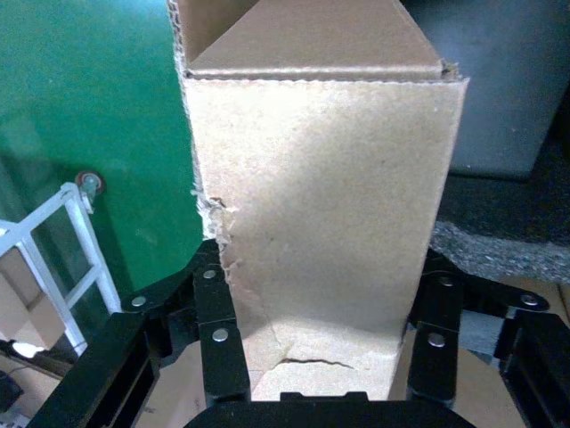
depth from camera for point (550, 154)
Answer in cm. ~41.2 centimeters
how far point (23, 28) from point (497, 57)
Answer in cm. ~129.9 centimeters
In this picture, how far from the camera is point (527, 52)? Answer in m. ~0.324 meters
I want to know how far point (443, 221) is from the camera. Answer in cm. ~35.2 centimeters
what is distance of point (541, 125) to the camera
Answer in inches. ~13.9 inches
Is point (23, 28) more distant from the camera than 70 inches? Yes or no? no
